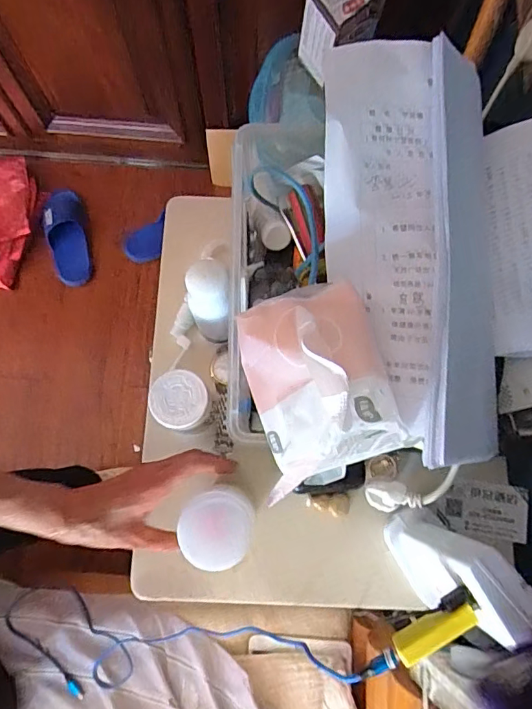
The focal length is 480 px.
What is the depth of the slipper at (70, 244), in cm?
117.3
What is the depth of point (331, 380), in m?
0.291
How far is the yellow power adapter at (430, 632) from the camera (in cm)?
32.9
